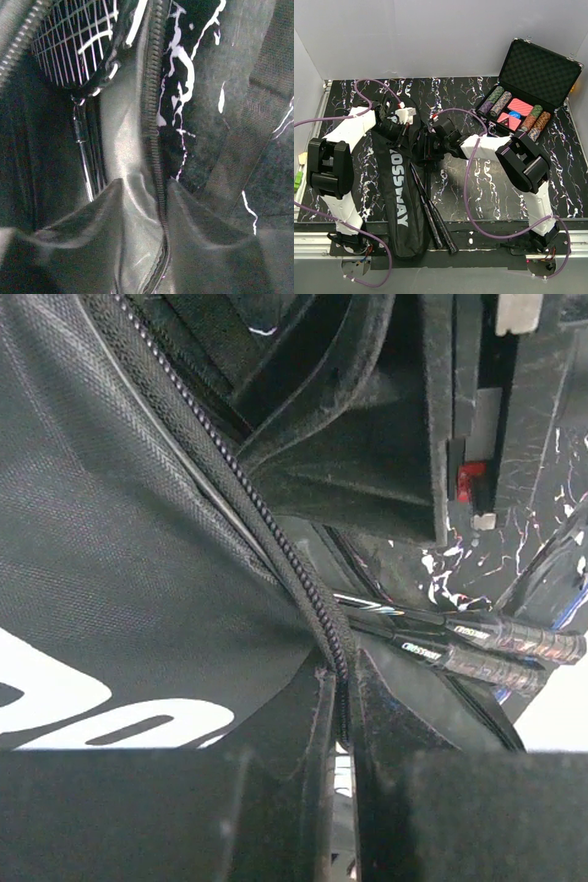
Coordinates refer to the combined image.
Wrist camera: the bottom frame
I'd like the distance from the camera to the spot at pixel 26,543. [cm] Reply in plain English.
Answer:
The spot at pixel 26,543 sits 18.8 cm from the camera.
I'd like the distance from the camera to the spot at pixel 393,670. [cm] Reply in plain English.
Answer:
The spot at pixel 393,670 sits 31.9 cm from the camera.
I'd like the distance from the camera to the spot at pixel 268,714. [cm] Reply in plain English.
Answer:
The spot at pixel 268,714 sits 9.5 cm from the camera.
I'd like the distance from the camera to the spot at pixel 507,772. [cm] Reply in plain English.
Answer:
The spot at pixel 507,772 sits 3.1 cm from the camera.
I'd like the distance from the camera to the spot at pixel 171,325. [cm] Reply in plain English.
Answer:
The spot at pixel 171,325 sits 18.2 cm from the camera.
